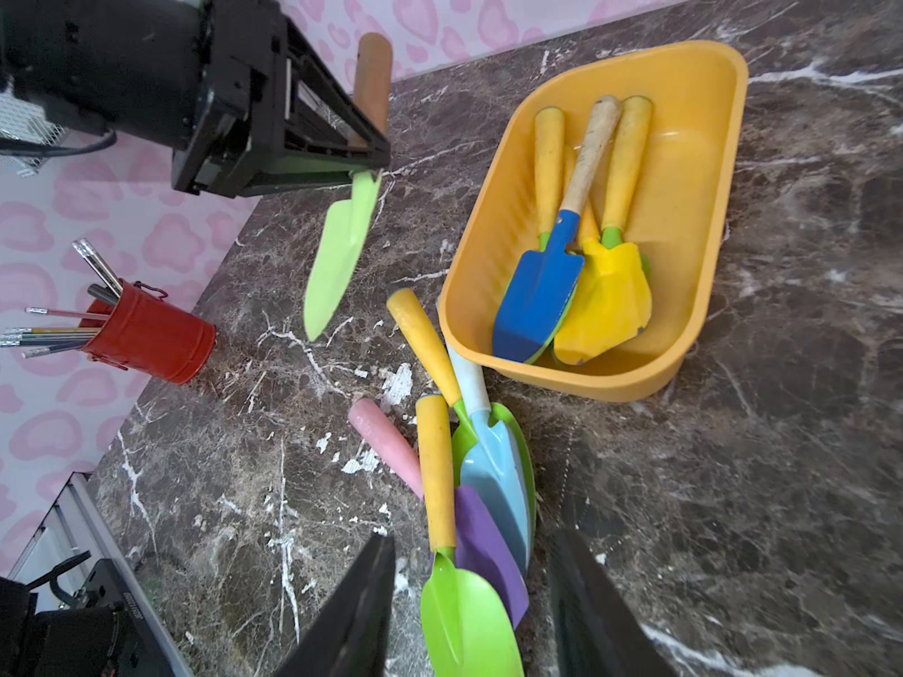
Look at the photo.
### To put the yellow shovel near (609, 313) dead centre, is aiming the camera a bit more to the left the correct fix?
(1) no (2) yes
(1) no

### Pick the item nearer the photo's left edge: the yellow handle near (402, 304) or the yellow shovel?
(1) the yellow handle (2) the yellow shovel
(1) the yellow handle

